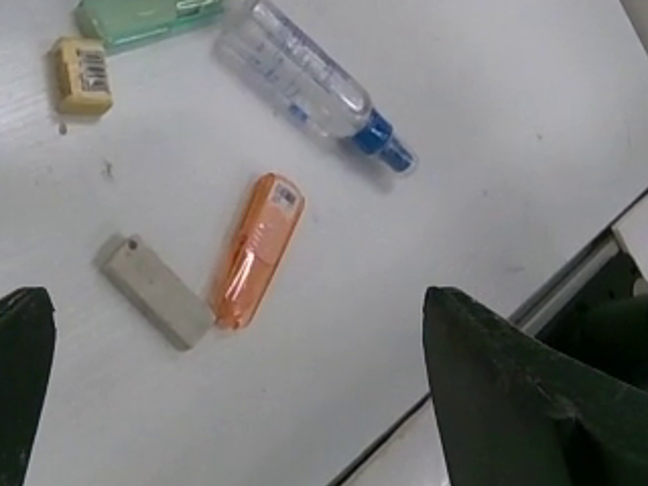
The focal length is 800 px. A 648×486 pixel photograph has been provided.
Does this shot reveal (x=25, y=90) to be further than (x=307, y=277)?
No

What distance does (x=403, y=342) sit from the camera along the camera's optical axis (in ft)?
1.48

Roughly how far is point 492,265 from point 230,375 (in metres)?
0.21

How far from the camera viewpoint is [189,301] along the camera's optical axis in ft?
1.17

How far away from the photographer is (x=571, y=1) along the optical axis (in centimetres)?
67.5

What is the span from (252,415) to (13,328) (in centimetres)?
26.1

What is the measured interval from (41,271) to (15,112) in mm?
71

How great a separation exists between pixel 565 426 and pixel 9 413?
84 millimetres

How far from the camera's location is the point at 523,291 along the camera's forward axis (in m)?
0.53

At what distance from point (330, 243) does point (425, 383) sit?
97 mm

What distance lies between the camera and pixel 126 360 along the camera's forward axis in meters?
0.34

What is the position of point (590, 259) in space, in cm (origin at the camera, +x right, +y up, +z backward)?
(19.2, -1.1, -59.2)

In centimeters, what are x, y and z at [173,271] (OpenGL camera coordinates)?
(-7.0, -1.3, -36.7)

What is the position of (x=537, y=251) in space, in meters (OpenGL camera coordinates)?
(0.144, -0.005, -0.552)

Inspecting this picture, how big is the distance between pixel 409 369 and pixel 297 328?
7.9 centimetres

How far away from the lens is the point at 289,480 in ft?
1.24

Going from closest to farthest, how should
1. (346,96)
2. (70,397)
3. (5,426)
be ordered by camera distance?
(5,426)
(70,397)
(346,96)

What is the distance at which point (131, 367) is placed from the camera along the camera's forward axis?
1.116 ft

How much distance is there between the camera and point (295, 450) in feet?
1.26

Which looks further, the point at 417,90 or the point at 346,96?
the point at 417,90

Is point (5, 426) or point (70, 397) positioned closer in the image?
point (5, 426)

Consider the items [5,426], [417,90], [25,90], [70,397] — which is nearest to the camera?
[5,426]

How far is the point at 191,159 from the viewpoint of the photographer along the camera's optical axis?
1.274 feet
